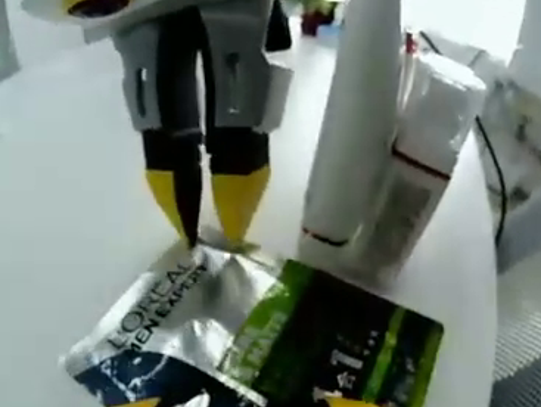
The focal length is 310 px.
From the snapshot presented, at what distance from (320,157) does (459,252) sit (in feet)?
0.484

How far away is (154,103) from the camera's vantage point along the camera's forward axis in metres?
0.140

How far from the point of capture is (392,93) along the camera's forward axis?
101 mm

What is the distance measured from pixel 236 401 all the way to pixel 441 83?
14.8cm

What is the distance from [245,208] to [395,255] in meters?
0.077

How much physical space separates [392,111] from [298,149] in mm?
172

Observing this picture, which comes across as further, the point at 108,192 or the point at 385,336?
the point at 108,192

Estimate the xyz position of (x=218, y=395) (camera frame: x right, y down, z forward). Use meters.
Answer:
(-0.020, 0.079, 0.110)

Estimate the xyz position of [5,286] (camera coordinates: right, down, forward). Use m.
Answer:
(-0.164, 0.043, 0.137)

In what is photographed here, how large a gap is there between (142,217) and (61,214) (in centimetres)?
6.7

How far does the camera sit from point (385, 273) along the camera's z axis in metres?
0.154

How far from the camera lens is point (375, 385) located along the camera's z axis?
0.389 ft

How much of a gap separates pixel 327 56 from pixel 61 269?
2.230 ft

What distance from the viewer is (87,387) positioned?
10.3 cm

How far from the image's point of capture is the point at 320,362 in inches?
4.96

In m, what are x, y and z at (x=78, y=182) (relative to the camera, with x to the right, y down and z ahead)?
(-0.154, -0.024, 0.222)

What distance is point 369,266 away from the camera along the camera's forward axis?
153 mm

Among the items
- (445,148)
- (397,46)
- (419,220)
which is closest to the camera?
(397,46)

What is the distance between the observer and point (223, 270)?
0.536 feet

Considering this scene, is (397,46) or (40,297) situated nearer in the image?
(397,46)

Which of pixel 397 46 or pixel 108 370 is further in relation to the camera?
pixel 108 370

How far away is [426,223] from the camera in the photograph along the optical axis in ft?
0.427

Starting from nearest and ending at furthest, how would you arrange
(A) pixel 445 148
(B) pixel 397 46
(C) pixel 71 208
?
(B) pixel 397 46
(A) pixel 445 148
(C) pixel 71 208
